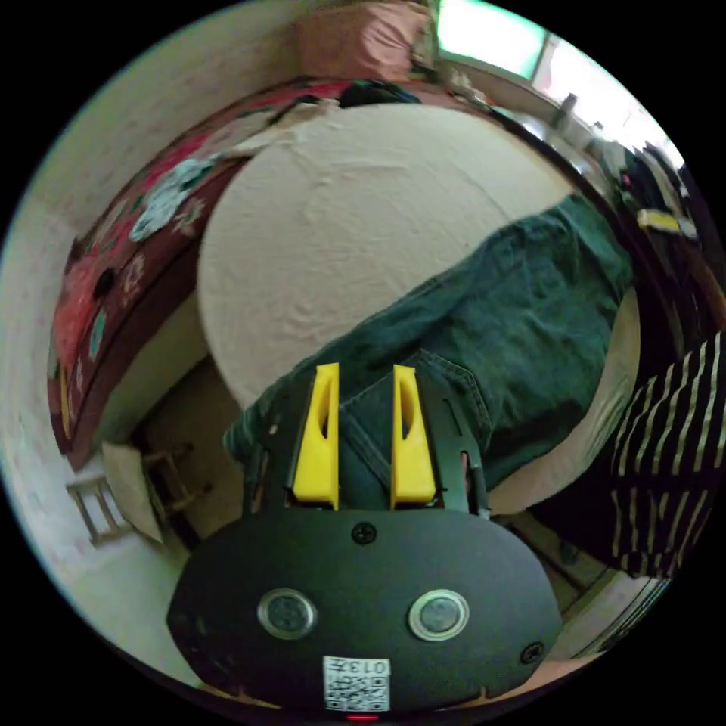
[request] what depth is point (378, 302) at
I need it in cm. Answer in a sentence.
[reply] I'd say 30.7 centimeters.
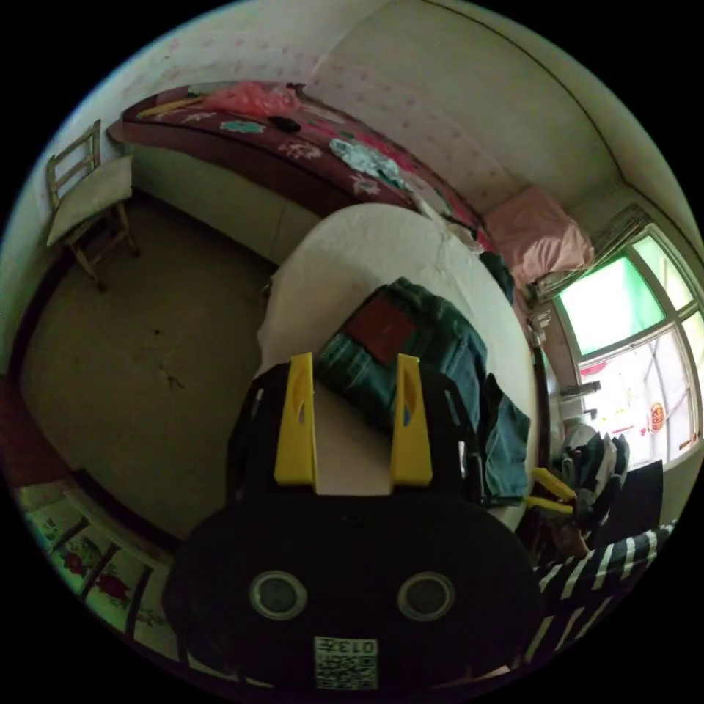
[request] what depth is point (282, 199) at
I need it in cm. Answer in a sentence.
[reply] I'd say 69.7 centimeters.
